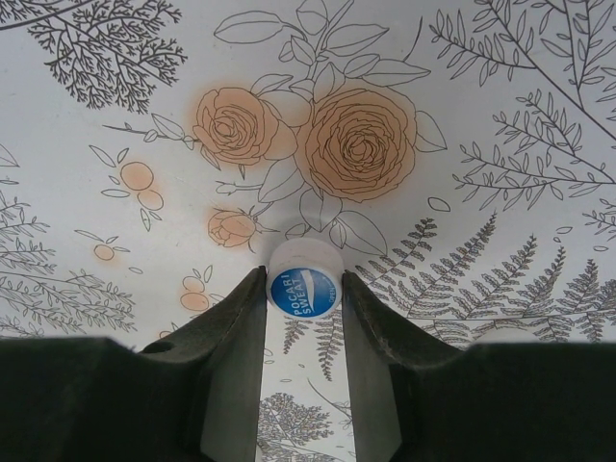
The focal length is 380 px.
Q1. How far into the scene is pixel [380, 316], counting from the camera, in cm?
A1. 10

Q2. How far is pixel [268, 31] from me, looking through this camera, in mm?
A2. 110

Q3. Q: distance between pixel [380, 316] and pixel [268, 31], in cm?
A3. 9

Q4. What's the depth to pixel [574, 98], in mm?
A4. 112

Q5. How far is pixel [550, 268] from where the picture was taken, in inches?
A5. 6

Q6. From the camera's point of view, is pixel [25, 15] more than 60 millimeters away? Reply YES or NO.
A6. YES

